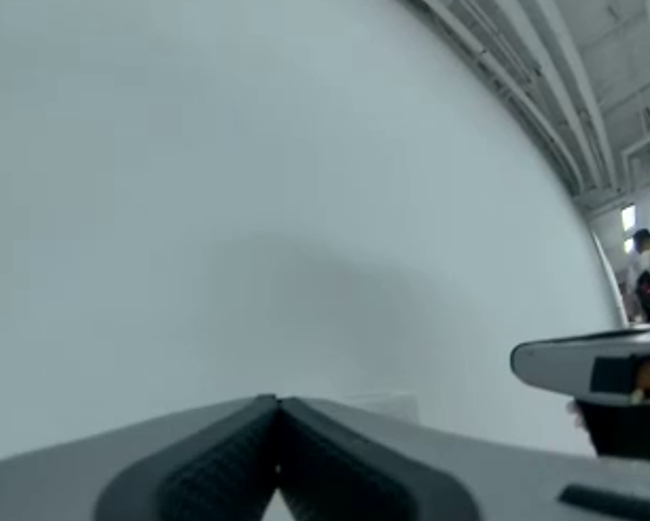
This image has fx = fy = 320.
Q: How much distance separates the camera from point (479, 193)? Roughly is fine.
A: 24in
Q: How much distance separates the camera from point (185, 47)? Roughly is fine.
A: 9in
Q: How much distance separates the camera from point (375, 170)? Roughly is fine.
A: 14in
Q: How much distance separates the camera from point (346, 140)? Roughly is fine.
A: 14in
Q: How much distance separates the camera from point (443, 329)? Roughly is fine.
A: 14in
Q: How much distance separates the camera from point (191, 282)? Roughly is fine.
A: 7in
